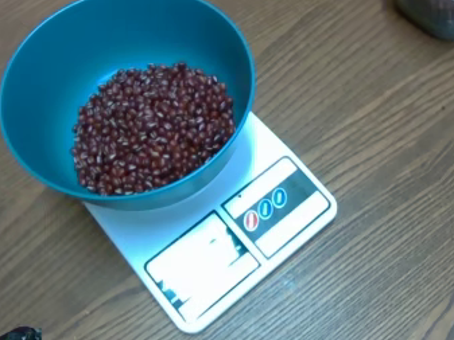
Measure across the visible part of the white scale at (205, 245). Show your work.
Real span ≈ 15.2 cm
Edges: (136, 273), (294, 155)
Span in the image = sqrt((294 - 136)^2 + (273 - 155)^2) = 197 px
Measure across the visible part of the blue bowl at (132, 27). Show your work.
Real span ≈ 16.3 cm
Edges: (9, 65), (243, 123)
Span in the image = sqrt((243 - 9)^2 + (123 - 65)^2) = 241 px
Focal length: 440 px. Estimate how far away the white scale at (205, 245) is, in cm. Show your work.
Distance = focal length * real span / span in the image = 440 * 15.2 / 197 = 33.9 cm
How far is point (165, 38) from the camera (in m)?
0.347
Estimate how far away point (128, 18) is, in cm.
33.2
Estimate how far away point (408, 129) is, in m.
0.386
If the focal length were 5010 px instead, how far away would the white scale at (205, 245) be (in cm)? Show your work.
Distance = focal length * real span / span in the image = 5010 * 15.2 / 197 = 386.6 cm
